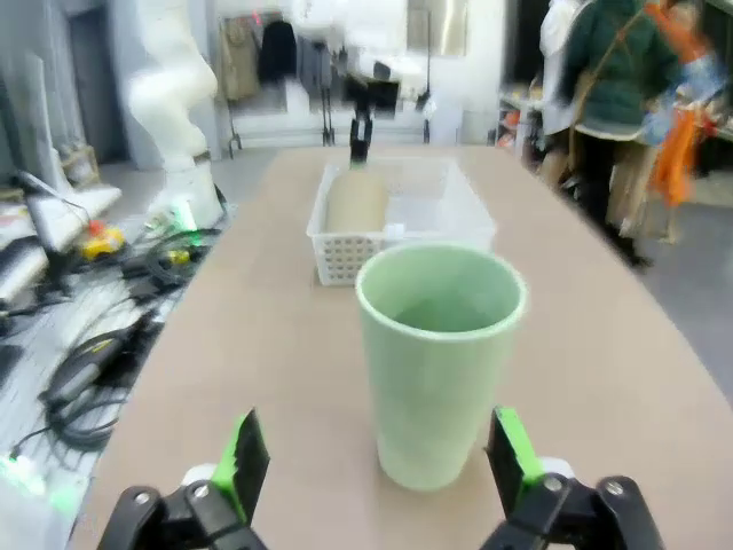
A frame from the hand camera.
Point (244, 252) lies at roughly 22.3 inches from the camera.
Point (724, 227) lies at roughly 102.2 inches from the camera.
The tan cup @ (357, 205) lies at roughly 19.4 inches from the camera.
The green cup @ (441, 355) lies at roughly 7.2 inches from the camera.
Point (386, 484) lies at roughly 11.0 inches from the camera.
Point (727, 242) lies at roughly 94.0 inches from the camera.
